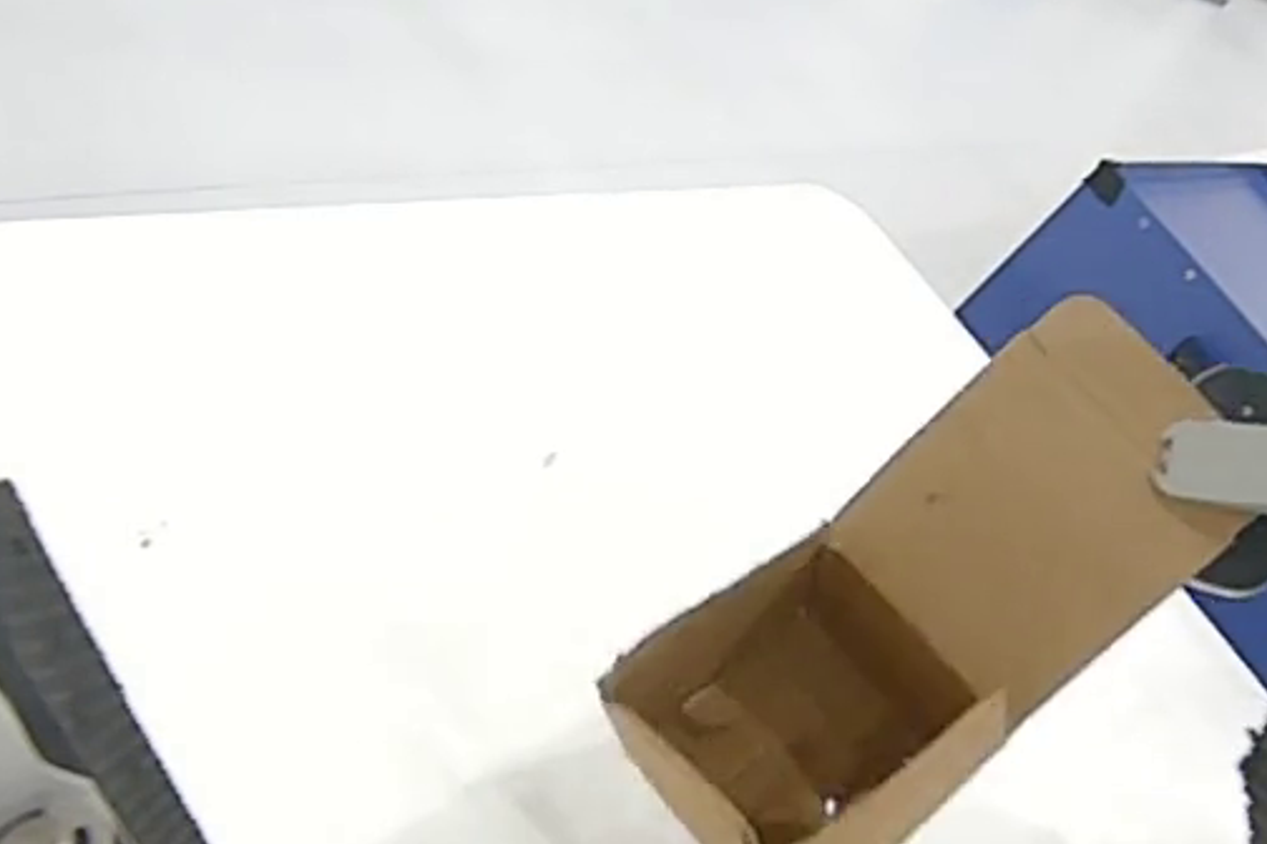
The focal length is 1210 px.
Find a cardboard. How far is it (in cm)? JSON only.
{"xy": [820, 699], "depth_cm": 38.4}
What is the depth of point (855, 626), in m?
0.374
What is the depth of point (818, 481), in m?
0.626
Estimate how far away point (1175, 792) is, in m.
0.650
